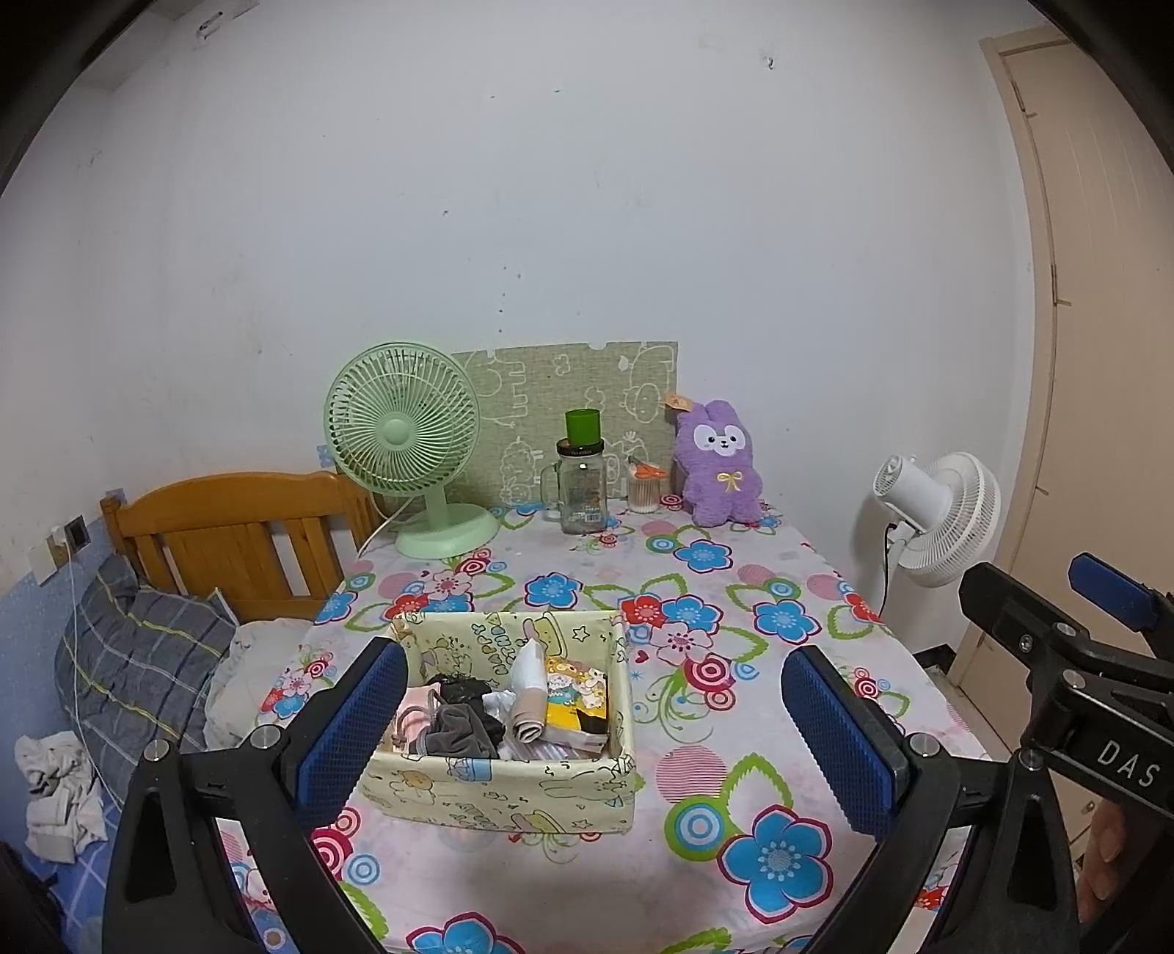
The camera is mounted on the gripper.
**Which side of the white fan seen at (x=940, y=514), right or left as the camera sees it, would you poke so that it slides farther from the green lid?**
left

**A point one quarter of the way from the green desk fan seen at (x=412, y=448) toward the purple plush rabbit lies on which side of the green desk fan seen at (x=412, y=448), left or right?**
right

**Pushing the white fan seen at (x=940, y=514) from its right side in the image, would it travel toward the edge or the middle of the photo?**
the middle

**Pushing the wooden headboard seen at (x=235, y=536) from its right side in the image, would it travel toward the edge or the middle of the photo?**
the edge

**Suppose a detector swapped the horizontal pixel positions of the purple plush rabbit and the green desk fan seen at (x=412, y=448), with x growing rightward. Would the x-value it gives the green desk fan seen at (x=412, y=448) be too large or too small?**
too large

